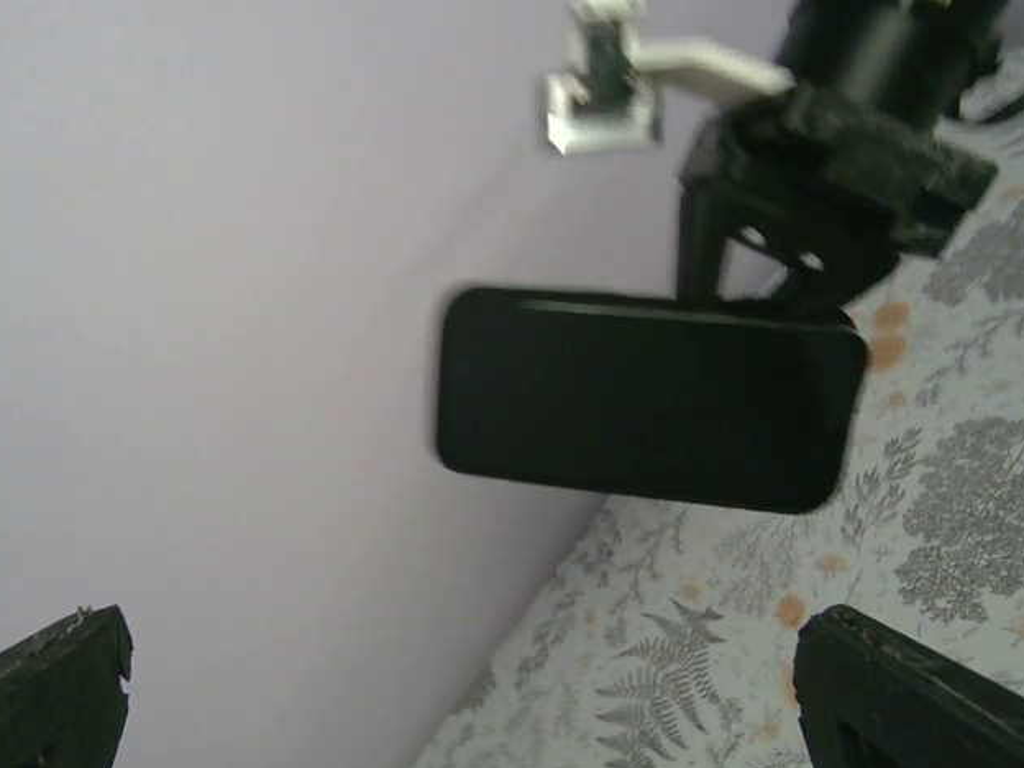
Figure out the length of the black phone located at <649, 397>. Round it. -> close to 15 centimetres
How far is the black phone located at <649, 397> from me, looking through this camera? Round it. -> 26 centimetres from the camera.
